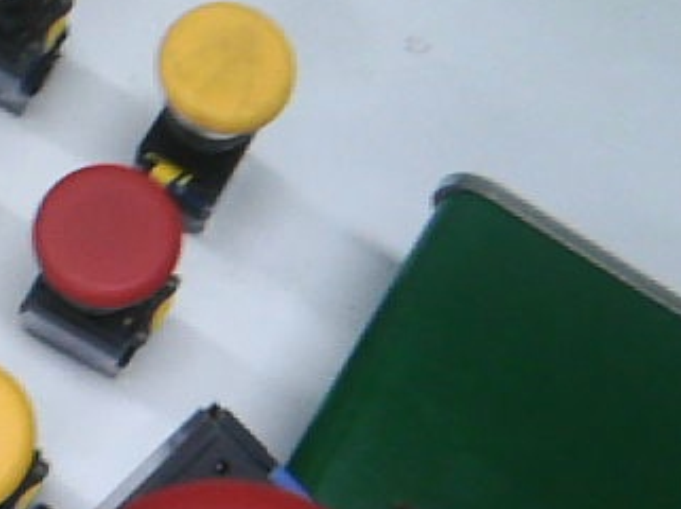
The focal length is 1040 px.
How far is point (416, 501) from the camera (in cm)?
26.6
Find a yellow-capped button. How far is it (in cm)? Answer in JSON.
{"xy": [228, 62], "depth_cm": 28.2}
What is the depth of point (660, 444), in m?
0.281
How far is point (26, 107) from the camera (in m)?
0.351
